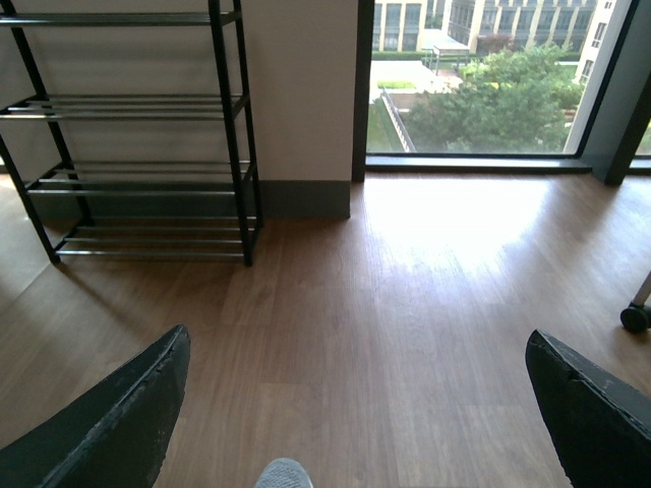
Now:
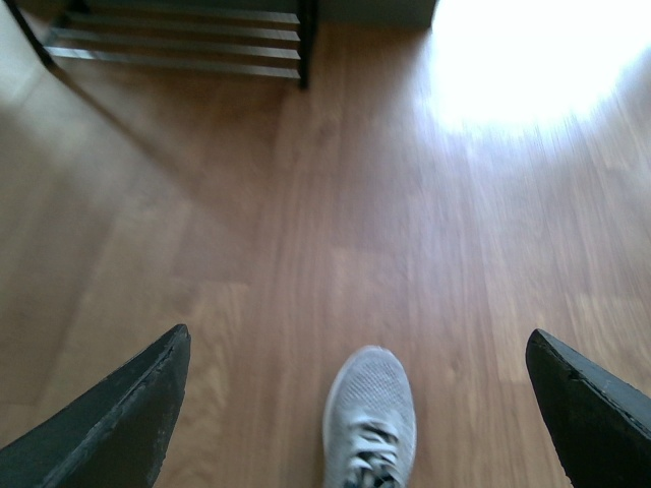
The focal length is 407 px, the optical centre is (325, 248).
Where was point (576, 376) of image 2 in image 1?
on the gripper
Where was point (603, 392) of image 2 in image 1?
on the gripper
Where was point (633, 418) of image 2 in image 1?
on the gripper
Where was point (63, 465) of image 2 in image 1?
on the gripper
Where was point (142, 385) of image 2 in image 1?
on the gripper
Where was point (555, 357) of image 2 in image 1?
on the gripper
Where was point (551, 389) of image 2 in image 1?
on the gripper
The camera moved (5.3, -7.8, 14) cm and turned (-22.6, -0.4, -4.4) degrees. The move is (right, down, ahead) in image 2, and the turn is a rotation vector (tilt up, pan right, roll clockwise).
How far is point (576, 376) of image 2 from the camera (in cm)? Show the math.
Same point in image 1: it moves with the camera, so can't triangulate
Depth ≈ 8.0 cm
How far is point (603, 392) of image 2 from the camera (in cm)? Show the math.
Same point in image 1: it moves with the camera, so can't triangulate
Depth ≈ 7.5 cm
